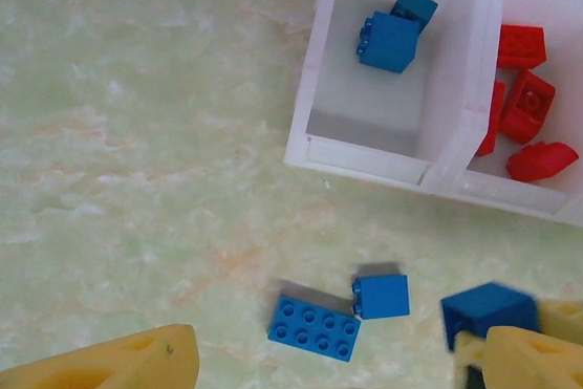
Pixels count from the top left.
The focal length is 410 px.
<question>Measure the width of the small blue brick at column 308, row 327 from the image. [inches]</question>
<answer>About 1.3 inches.</answer>
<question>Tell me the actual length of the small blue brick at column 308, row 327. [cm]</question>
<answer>My estimate is 6.4 centimetres.</answer>
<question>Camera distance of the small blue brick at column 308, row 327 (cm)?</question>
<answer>I'd estimate 30.5 centimetres.</answer>
